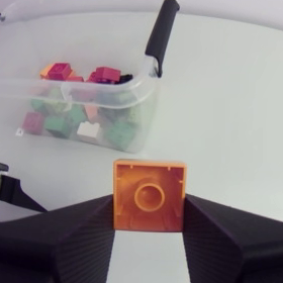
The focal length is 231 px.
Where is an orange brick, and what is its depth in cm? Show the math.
Position in the image: (149, 193)
Opposite edges: (114, 195), (184, 197)
Span in pixels = √((184 − 114)² + (197 − 195)²) = 70 px
True span ≈ 3.2 cm
Distance from the camera = focal length × true span ÷ span in pixels = 231 × 3.2 ÷ 70 = 10.6 cm
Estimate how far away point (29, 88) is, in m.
0.187
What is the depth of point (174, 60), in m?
0.423
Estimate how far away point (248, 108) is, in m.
0.361
